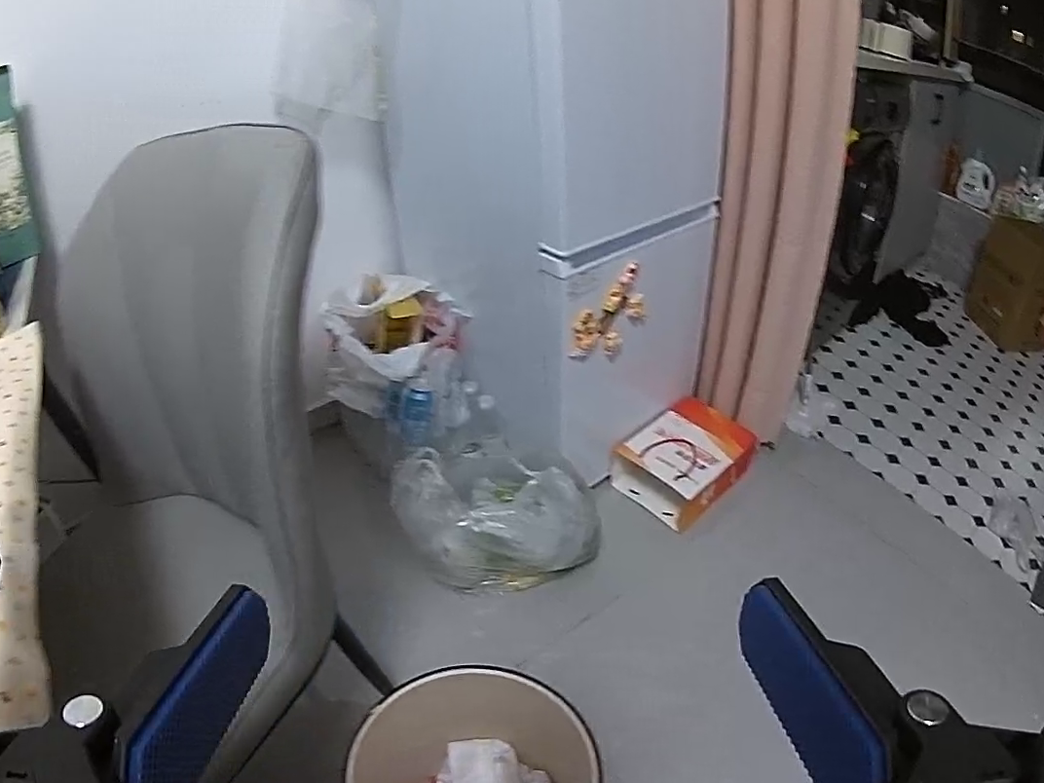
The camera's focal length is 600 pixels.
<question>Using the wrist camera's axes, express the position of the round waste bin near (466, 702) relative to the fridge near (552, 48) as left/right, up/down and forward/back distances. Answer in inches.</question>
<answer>left: 4.3 inches / down: 32.2 inches / back: 3.9 inches</answer>
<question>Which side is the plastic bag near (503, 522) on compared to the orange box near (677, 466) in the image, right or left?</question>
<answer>left</answer>
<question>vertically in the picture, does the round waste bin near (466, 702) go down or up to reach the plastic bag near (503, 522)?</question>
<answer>up</answer>
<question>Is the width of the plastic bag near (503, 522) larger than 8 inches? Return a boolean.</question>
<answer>true</answer>
